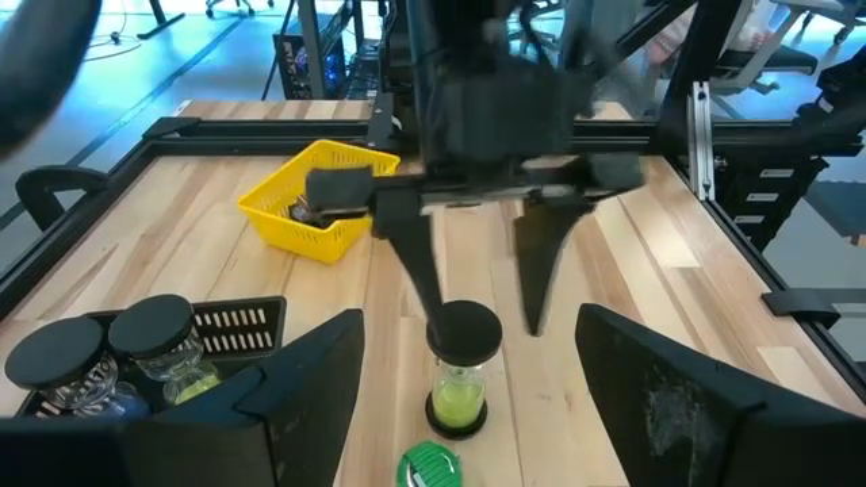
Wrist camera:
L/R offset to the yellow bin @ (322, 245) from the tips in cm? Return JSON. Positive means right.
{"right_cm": -12.1}
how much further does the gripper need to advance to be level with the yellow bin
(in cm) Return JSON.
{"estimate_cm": 30.2}
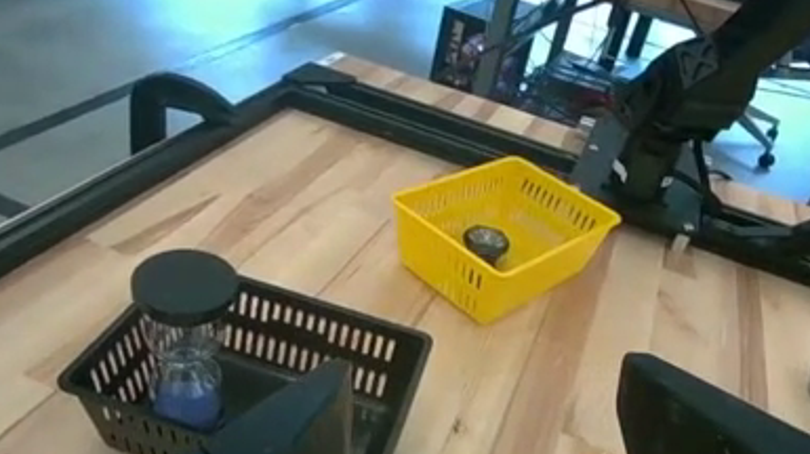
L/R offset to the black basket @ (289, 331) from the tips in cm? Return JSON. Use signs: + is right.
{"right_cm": -9.3}
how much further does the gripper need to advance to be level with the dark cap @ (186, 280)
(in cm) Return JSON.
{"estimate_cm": 18.8}
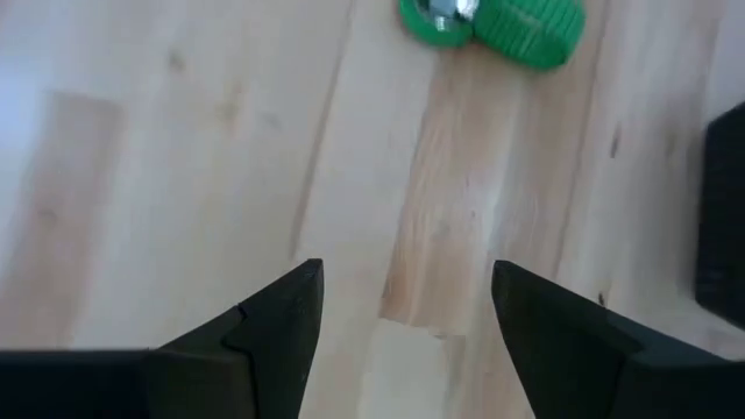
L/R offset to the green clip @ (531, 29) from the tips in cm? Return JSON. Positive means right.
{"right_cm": 5.5}
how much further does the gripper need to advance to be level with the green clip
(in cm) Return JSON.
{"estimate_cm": 7.6}
